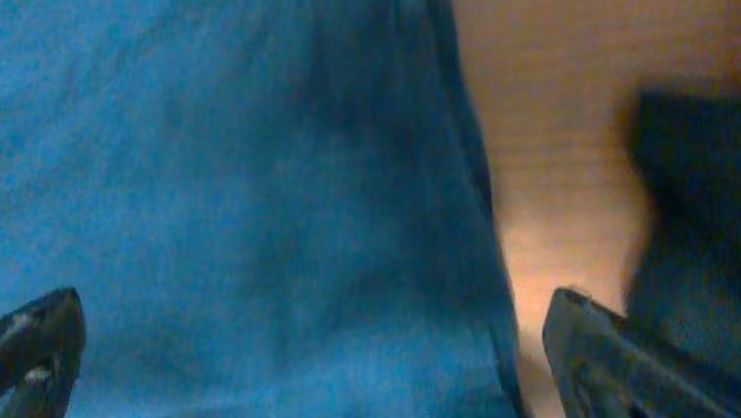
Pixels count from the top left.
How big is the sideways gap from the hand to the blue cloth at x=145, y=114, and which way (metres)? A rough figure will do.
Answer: left by 0.07 metres
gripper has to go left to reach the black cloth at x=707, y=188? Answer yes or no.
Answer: no
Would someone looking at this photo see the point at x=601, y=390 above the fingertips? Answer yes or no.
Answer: no
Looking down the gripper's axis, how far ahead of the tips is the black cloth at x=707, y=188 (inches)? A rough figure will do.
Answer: 2 inches
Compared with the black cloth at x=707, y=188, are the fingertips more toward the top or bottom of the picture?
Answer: bottom
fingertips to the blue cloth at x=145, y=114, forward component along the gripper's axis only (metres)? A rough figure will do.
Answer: 0.10 metres
